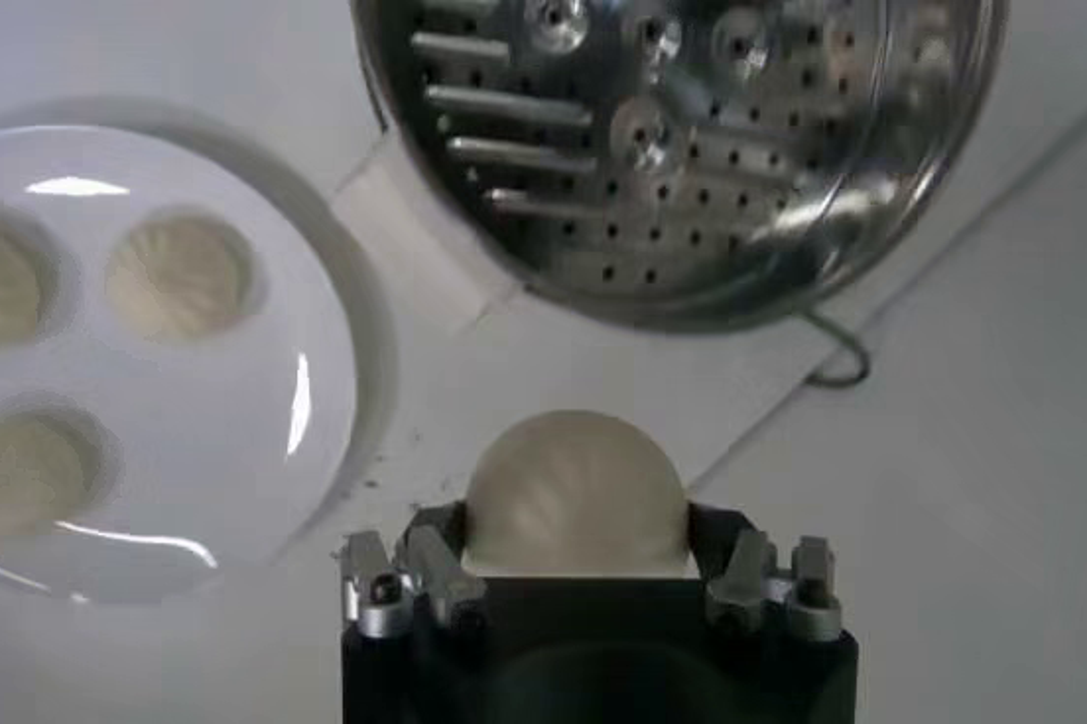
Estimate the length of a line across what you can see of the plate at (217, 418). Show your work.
Actual size ≈ 32.4 cm
Opposite edges: (132, 134), (132, 603)
Apparent size = 603 - 134 = 469 px
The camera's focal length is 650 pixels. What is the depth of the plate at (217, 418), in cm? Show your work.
Distance = focal length * actual size / apparent size = 650 * 32.4 / 469 = 44.9 cm
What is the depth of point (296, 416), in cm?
46.4
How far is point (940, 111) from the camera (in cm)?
30.6
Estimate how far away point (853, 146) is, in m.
0.362
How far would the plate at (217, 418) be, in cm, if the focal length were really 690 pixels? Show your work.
Distance = focal length * actual size / apparent size = 690 * 32.4 / 469 = 47.7 cm
